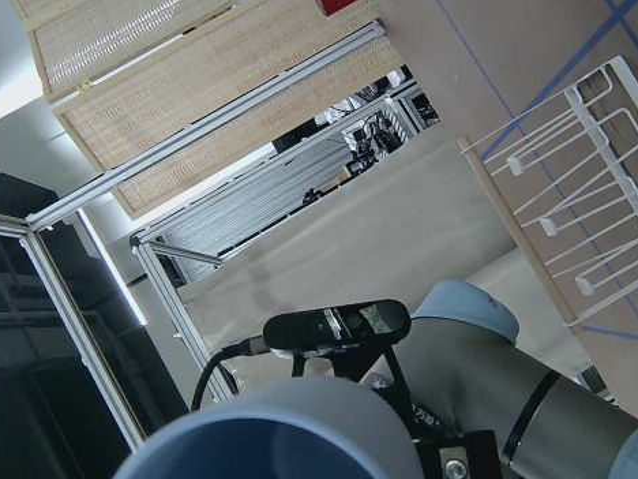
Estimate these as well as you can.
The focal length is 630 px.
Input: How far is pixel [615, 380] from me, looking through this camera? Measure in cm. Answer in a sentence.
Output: Pixel [615, 380] has a depth from the camera of 124.6 centimetres.
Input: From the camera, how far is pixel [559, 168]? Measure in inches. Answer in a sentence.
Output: Pixel [559, 168] sits 36.4 inches from the camera.
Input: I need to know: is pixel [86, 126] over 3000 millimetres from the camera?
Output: no
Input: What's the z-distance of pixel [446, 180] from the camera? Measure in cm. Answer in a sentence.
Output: From the viewpoint of this photo, pixel [446, 180] is 199.3 centimetres away.
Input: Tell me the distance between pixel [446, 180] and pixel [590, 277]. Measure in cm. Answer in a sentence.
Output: Pixel [590, 277] lies at a distance from pixel [446, 180] of about 99.3 centimetres.
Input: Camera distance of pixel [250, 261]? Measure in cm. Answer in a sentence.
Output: The range from the camera to pixel [250, 261] is 203.5 centimetres.
